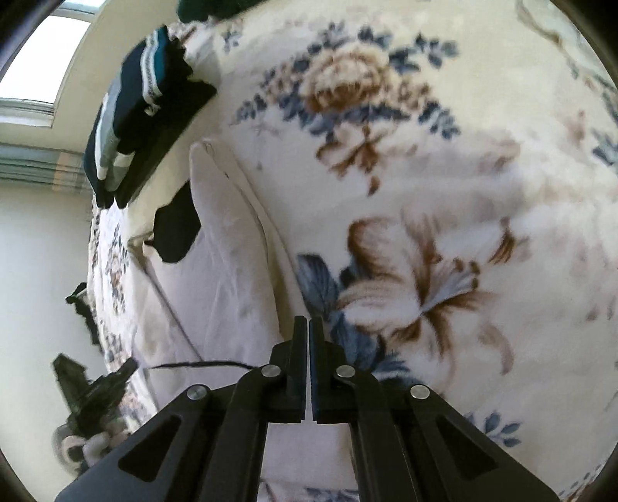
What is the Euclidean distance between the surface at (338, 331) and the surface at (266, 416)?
approximately 155 mm
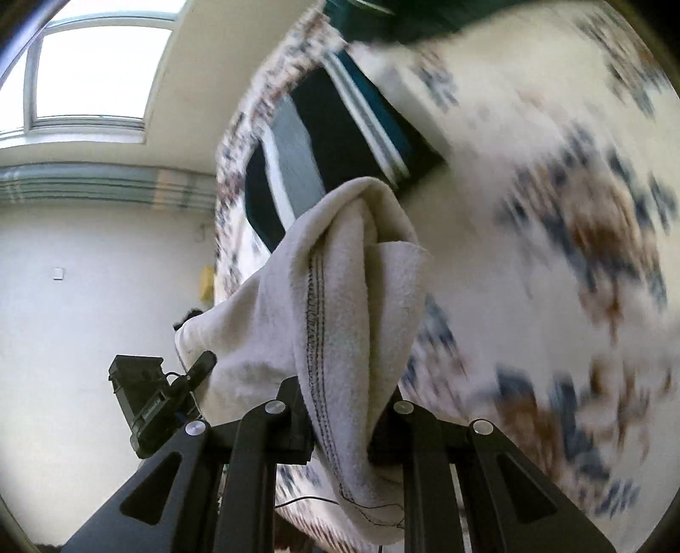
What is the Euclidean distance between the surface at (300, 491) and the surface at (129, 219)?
approximately 2221 mm
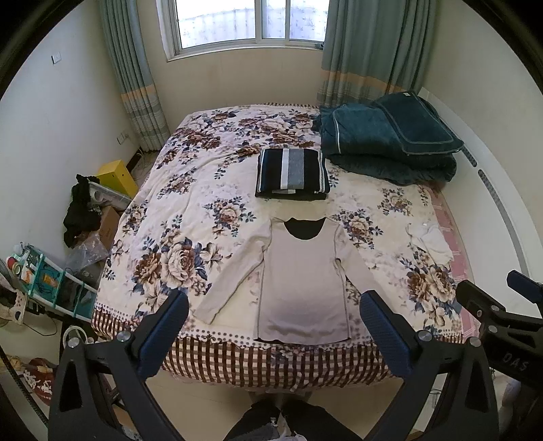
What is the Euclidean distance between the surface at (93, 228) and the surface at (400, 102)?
approximately 2288 mm
